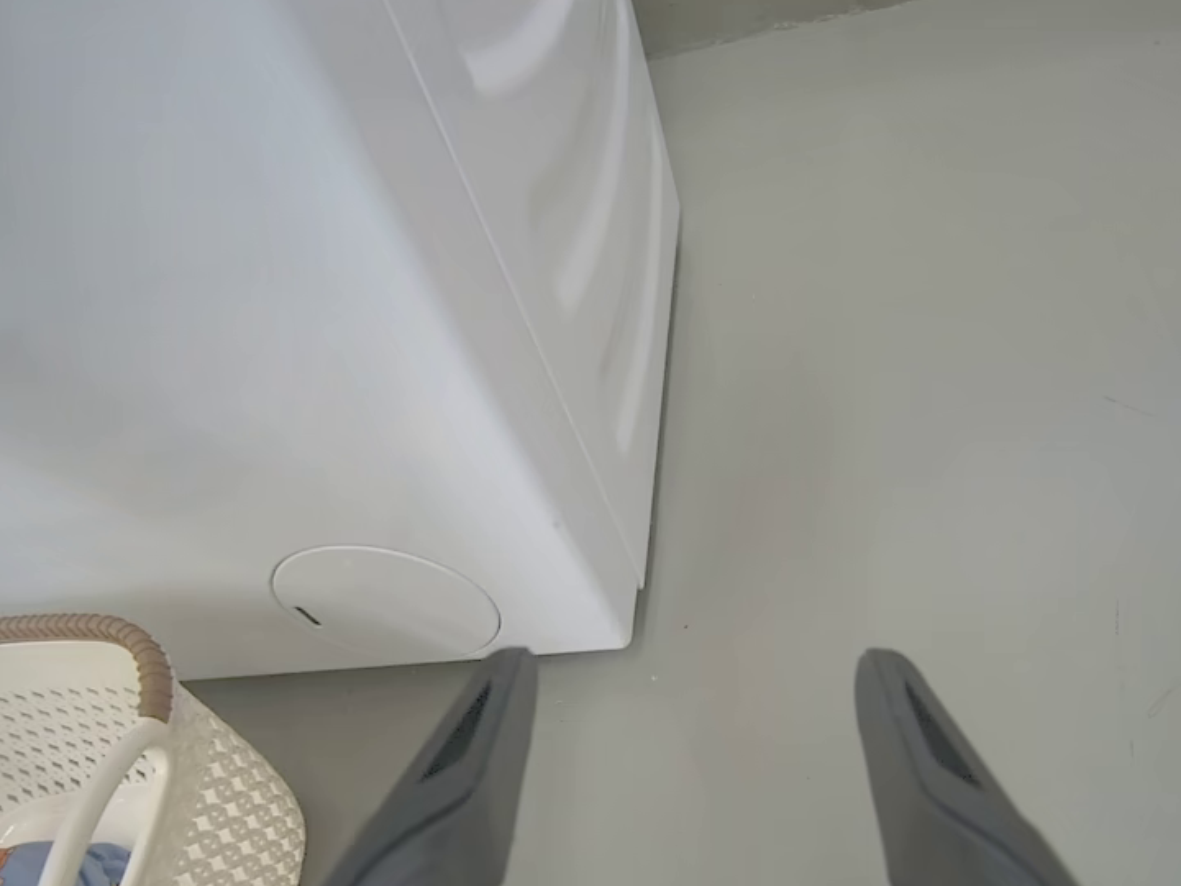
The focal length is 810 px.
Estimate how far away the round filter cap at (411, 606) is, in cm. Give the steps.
True size ≈ 10.7 cm
Opposite edges: (282, 606), (496, 606)
Apparent size = 496 − 282 = 214 px
Depth = focal length × true size ÷ apparent size = 810 × 10.7 ÷ 214 = 40.5 cm
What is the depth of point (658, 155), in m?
0.568
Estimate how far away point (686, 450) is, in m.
0.499
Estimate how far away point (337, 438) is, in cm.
28.4
